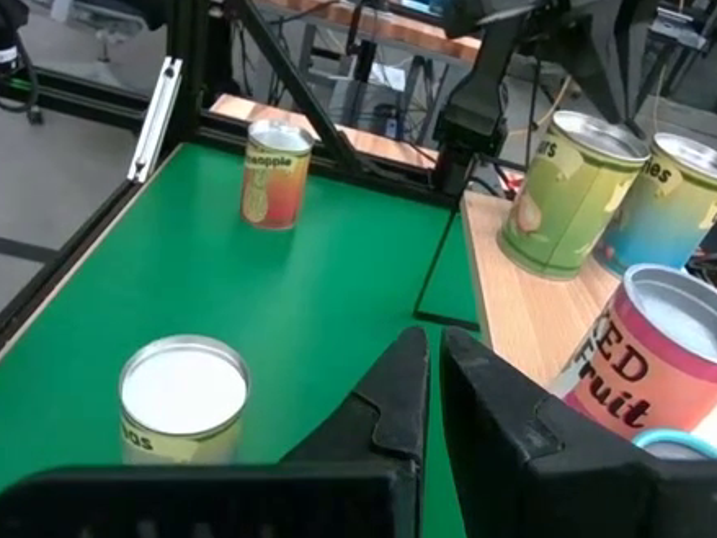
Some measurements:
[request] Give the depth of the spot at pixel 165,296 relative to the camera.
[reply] 47.1 cm
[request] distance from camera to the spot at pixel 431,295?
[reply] 55.6 cm
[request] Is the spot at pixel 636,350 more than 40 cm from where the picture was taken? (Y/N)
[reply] N
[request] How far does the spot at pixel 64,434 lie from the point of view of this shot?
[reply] 35.6 cm
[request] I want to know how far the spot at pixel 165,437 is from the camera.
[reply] 27.4 cm
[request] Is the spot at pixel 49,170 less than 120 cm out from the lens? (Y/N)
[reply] N
